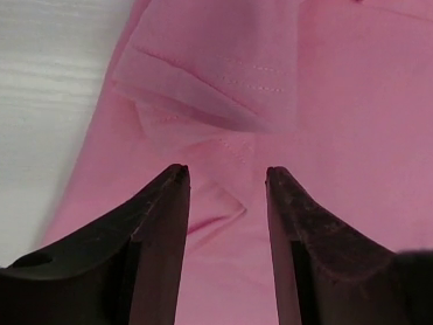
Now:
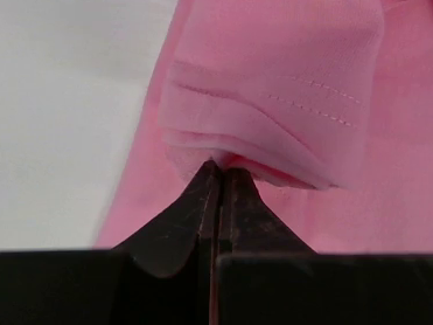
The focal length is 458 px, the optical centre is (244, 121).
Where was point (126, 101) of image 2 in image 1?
[83, 85]
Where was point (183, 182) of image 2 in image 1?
[142, 157]
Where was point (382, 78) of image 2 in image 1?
[314, 44]
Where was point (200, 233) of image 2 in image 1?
on the gripper
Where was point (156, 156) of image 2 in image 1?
[114, 135]
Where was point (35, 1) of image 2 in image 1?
out of view
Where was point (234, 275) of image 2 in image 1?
on the gripper
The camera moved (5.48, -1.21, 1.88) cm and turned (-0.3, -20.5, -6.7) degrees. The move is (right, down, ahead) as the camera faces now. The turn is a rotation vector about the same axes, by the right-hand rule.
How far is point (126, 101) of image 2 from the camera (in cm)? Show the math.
Same point in image 1: (83, 85)
Lens distortion: small
Without the rotation = (83, 85) rotated by (0.3, 20.5, 6.7) degrees = (258, 76)
Shift in x = 258 - 126 = 132 px
Pixels from centre = 258 - 244 = 14 px
Depth = (focal length × move right - pixels from centre × move ahead) / shift = (458 × 5.48 - 14 × 1.88) / 132 = (2509.84 - 26.32) / 132 = 2483.52 / 132 = 18.8 cm
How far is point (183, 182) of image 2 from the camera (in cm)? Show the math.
Same point in image 1: (142, 157)
Lens distortion: small
Without the rotation = (142, 157) rotated by (0.3, 20.5, 6.7) degrees = (304, 152)
Shift in x = 304 - 183 = 121 px
Pixels from centre = 304 - 244 = 60 px
Depth = (focal length × move right - pixels from centre × move ahead) / shift = (458 × 5.48 - 60 × 1.88) / 121 = (2509.84 - 112.8) / 121 = 2397.04 / 121 = 19.8 cm
